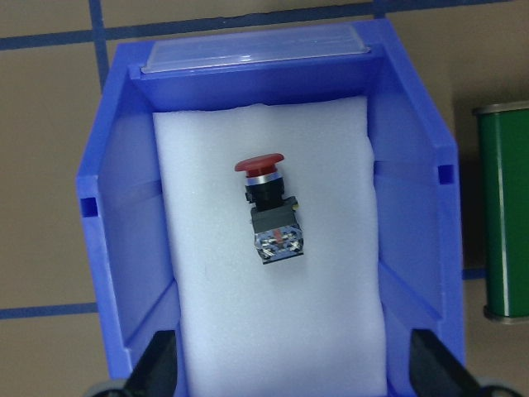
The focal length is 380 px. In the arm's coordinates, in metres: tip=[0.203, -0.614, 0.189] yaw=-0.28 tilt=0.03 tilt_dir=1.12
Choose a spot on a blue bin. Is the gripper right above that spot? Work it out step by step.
Blue bin: pixel (414, 146)
Going straight down, the gripper lands at: (283, 262)
Error right in the image ≈ 0.077 m
Error up in the image ≈ 0.081 m
Image right, in the arm's axes = (cos(yaw), sin(yaw)) = (cos(-0.28), sin(-0.28)) = (0.961, -0.276)
Image up, in the arm's axes = (-sin(yaw), cos(yaw)) = (0.276, 0.961)
Move = error right × image right + error up × image up = 0.077 × (0.961, -0.276) + 0.081 × (0.276, 0.961) = (0.096, 0.057) m
Target = tip + move = (0.203, -0.614) + (0.096, 0.057) = (0.299, -0.557) m
Length of the move = √(0.096² + 0.057²) = 0.112 m
Lined up (within 0.02 m)? 0.112 ≥ 0.02, so no
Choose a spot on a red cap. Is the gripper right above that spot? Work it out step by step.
Red cap: pixel (258, 165)
Going straight down, the gripper lands at: (283, 262)
Error right in the image ≈ -0.017 m
Error up in the image ≈ 0.073 m
Image right, in the arm's axes = (cos(yaw), sin(yaw)) = (cos(-0.28), sin(-0.28)) = (0.961, -0.276)
Image up, in the arm's axes = (-sin(yaw), cos(yaw)) = (0.276, 0.961)
Move = error right × image right + error up × image up = -0.017 × (0.961, -0.276) + 0.073 × (0.276, 0.961) = (0.004, 0.075) m
Target = tip + move = (0.203, -0.614) + (0.004, 0.075) = (0.207, -0.539) m
Length of the move = √(0.004² + 0.075²) = 0.075 m
Lined up (within 0.02 m)? 0.075 ≥ 0.02, so no
